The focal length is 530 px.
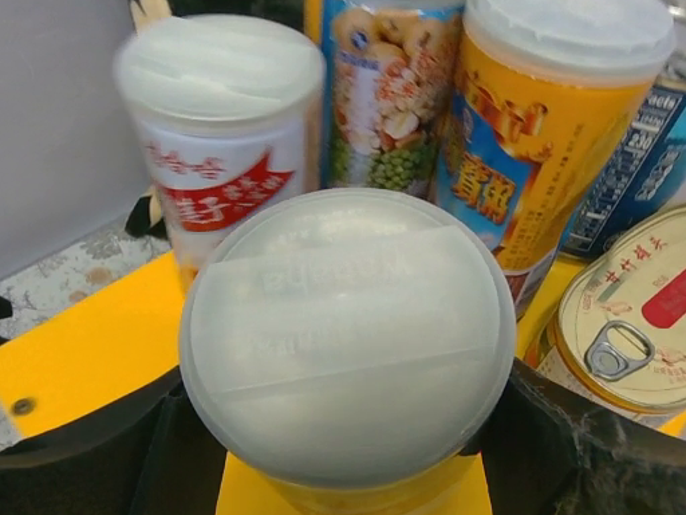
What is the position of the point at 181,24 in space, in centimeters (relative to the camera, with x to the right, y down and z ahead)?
(-5.5, -7.9, 18.3)

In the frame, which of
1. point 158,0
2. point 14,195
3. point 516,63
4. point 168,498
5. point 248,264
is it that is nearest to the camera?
point 168,498

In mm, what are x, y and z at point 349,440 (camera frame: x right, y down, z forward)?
(1, 31, 88)

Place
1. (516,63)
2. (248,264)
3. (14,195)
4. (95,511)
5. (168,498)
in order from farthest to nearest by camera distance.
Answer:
(14,195) → (516,63) → (248,264) → (168,498) → (95,511)

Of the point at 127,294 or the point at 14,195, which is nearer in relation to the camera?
the point at 127,294

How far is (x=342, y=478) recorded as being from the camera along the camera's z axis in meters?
0.087

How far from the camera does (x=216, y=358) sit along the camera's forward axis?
0.100 m

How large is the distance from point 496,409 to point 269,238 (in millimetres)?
63

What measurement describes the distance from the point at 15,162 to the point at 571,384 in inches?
27.29

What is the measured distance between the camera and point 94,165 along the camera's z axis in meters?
0.737

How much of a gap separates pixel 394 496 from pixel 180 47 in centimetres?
15.0

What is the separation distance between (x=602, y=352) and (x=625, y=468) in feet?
0.519

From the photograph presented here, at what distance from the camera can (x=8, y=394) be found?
0.218 m

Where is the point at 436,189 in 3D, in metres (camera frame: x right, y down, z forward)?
(0.039, -0.028, 0.221)

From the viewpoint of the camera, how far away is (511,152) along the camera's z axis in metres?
0.174

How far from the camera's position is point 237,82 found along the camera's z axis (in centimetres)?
16.4

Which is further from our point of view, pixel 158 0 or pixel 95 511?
pixel 158 0

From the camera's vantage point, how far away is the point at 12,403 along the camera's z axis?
0.215 metres

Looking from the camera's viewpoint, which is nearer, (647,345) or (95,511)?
(95,511)

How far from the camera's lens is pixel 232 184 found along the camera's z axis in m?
0.172

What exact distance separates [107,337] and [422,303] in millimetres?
186

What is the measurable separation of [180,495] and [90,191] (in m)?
0.748

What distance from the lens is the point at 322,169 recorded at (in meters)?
0.238
